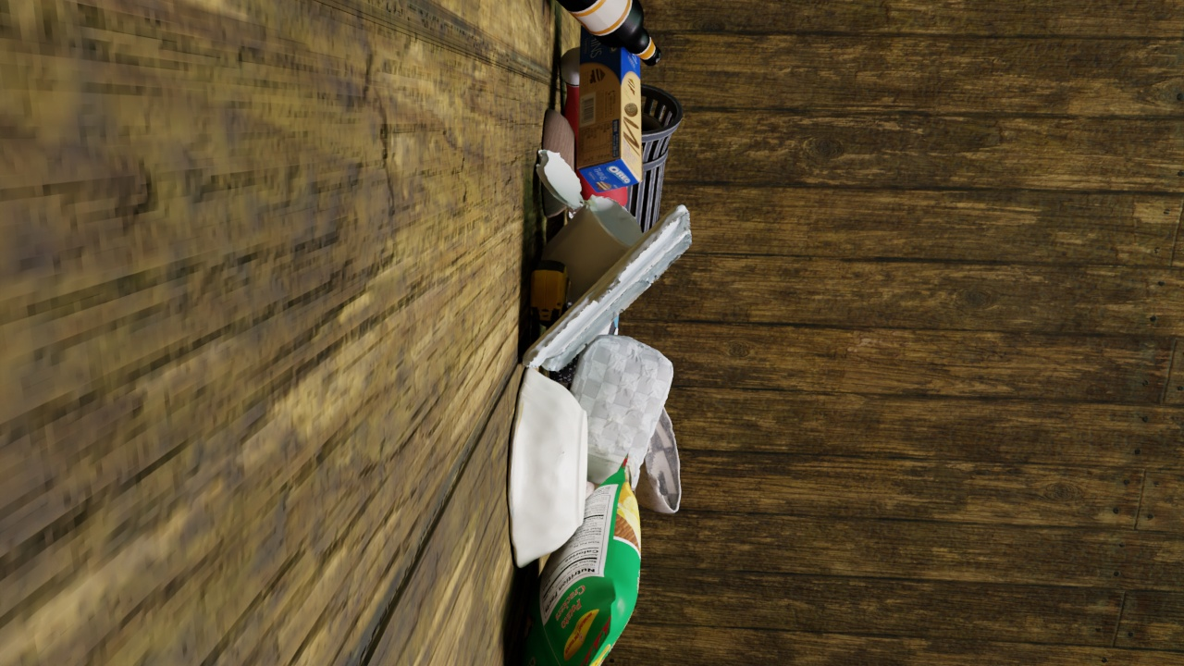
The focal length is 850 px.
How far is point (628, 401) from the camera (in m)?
0.92
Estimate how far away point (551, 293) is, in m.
0.82
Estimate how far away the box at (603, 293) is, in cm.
83.5
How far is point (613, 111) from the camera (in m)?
0.94
